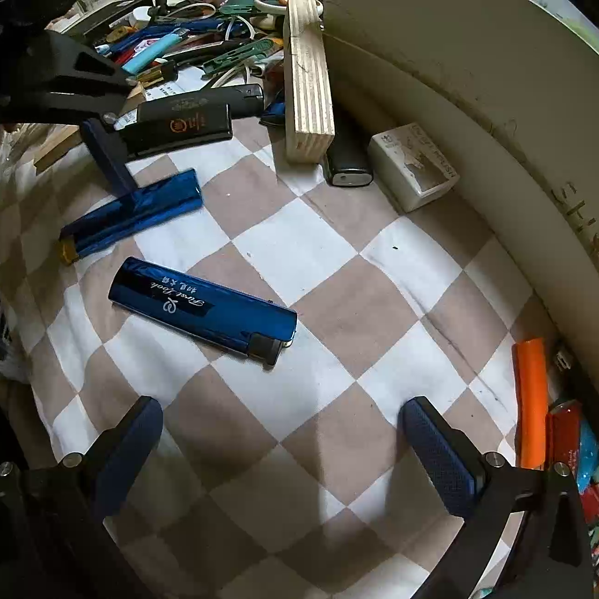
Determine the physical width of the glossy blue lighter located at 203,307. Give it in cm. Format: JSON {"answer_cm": 2.4}
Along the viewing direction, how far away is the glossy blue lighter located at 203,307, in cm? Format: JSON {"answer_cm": 11.5}
